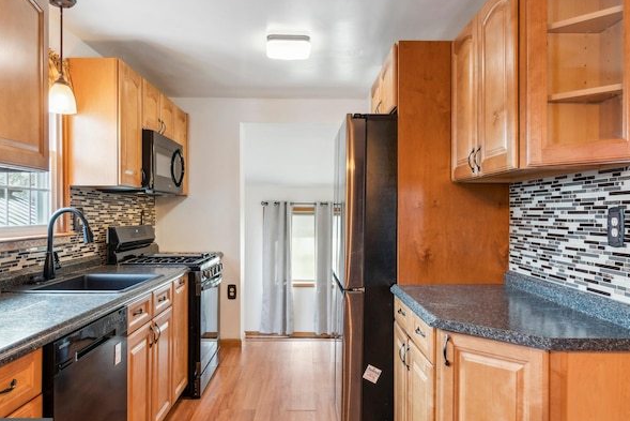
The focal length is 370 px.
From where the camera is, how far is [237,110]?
11.5 ft

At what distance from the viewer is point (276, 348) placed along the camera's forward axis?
3491mm

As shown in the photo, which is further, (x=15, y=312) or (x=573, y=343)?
(x=15, y=312)

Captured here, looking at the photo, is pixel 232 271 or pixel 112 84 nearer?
pixel 112 84

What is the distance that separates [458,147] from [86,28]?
2.24 meters

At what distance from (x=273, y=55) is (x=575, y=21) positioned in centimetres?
159

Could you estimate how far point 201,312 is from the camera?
2.60 m

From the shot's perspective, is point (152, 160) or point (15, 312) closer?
point (15, 312)

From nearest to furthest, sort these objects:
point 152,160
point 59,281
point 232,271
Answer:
point 59,281, point 152,160, point 232,271

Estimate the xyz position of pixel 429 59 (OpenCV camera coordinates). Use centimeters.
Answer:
(61, -81, 199)

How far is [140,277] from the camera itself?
216cm

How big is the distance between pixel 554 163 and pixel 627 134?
0.69ft

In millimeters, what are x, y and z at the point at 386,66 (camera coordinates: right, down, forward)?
(430, -858, 2232)

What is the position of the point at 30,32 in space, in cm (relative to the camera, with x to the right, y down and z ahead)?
(-109, -68, 145)

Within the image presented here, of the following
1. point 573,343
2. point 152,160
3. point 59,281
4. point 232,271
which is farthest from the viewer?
point 232,271

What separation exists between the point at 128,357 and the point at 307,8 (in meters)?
1.94

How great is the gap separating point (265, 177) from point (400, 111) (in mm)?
3518

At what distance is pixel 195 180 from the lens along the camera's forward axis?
11.4 ft

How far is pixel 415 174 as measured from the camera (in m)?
1.98

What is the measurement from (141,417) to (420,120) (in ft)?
6.84

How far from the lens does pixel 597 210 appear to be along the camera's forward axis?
1.42m

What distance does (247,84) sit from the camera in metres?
3.13

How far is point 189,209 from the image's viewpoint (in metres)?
3.48
